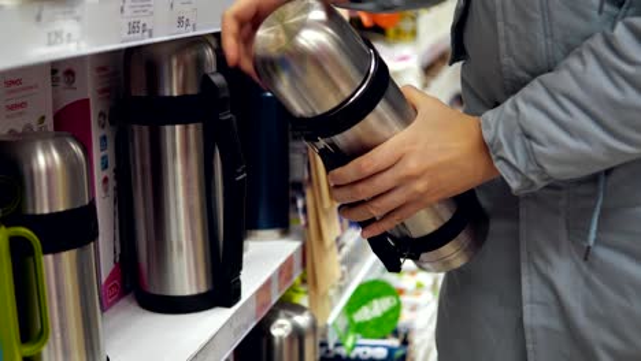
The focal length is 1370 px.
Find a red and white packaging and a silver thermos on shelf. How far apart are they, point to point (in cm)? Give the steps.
Red and white packaging: pixel (97, 137), depth ≈ 159.1 cm
Silver thermos on shelf: pixel (182, 177), depth ≈ 155.7 cm
Gap across the image ≈ 11.2 cm
Depth gap = 159.1 - 155.7 = 3.4 cm
Total distance = √(gap across the image² + depth gap²) = √(11.2² + 3.4²) = 11.7 cm
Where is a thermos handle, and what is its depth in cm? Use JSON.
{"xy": [230, 190], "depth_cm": 159.8}
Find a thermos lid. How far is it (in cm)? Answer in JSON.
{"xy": [169, 67], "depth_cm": 151.8}
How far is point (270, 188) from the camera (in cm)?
186.5
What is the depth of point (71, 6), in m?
1.232
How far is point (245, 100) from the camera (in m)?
1.839
